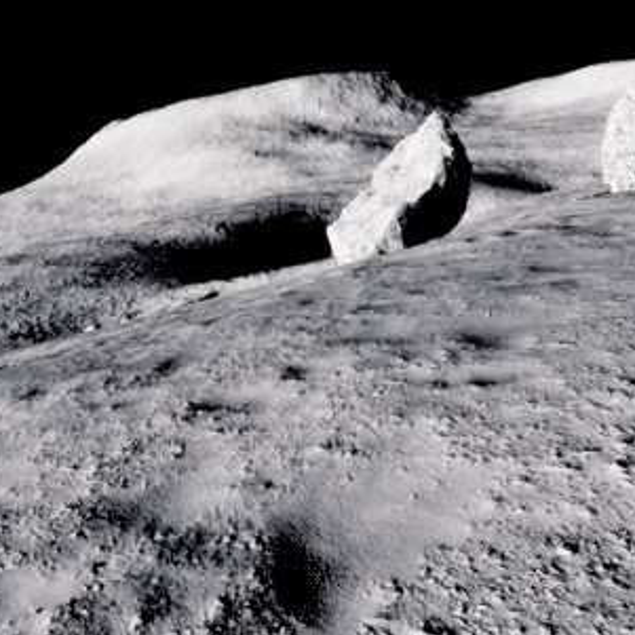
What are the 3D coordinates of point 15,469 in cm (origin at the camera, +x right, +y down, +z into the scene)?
(-278, 143, 609)

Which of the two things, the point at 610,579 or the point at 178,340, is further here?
the point at 178,340

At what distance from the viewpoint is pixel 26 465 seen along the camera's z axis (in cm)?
614

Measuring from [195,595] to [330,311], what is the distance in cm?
763

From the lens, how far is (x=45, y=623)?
337cm

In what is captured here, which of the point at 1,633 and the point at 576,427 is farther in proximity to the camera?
the point at 576,427

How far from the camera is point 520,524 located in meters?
3.38

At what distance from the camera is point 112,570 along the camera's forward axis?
3.81 m

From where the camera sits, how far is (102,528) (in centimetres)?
444

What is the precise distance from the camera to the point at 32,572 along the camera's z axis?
3990 mm

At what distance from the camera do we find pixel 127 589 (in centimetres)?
356

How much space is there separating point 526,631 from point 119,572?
236cm

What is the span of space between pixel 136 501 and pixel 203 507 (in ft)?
2.18

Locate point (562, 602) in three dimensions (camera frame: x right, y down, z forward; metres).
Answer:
(1.04, 1.22, 2.70)

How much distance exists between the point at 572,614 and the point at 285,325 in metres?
7.84

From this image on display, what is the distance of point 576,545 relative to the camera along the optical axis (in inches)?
122

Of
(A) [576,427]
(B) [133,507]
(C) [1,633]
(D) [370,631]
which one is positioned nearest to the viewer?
(D) [370,631]

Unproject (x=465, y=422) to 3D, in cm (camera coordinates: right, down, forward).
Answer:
(108, 80, 486)

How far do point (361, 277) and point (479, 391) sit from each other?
9.15 metres

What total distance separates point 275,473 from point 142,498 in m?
1.01

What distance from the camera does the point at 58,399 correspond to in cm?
843

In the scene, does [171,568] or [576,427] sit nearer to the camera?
[171,568]

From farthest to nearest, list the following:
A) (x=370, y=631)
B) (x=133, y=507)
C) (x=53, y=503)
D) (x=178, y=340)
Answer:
(x=178, y=340) > (x=53, y=503) > (x=133, y=507) > (x=370, y=631)
